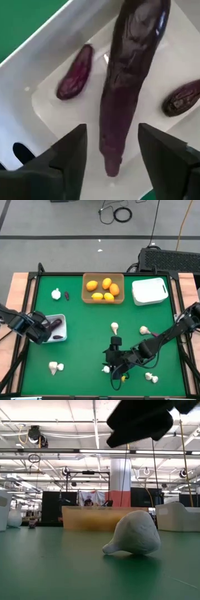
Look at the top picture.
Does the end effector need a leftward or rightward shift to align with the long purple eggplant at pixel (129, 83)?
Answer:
right
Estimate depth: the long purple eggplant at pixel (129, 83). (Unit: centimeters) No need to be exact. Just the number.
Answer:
15
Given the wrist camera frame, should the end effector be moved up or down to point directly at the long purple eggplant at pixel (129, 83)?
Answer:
up
